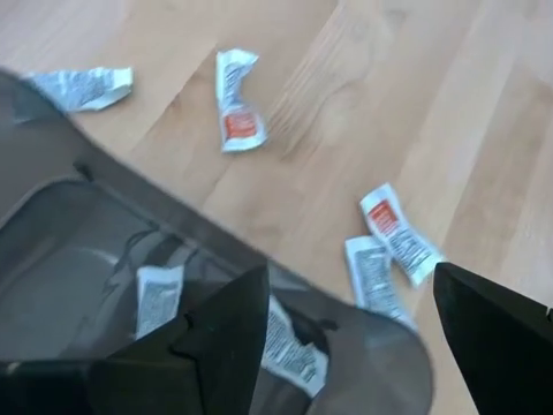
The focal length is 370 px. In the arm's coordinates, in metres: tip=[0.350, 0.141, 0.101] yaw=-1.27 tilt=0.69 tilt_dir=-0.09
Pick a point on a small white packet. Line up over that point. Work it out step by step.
Small white packet: at (241, 122)
Where the gripper would land: (279, 296)
Error right in the picture ≈ -0.025 m
Error up in the picture ≈ 0.097 m
Picture right, in the arm's axes = (cos(yaw), sin(yaw)) = (cos(-1.27), sin(-1.27)) = (0.296, -0.955)
Picture up, in the arm's axes = (-sin(yaw), cos(yaw)) = (0.955, 0.296)
Move = error right × picture right + error up × picture up = -0.025 × (0.296, -0.955) + 0.097 × (0.955, 0.296) = (0.085, 0.053) m
Target = tip + move = (0.350, 0.141) + (0.085, 0.053) = (0.435, 0.194) m
Distance to move = √(0.085² + 0.053²) = 0.100 m
Already lined up (within 0.02 m)? 0.100 ≥ 0.02, so no
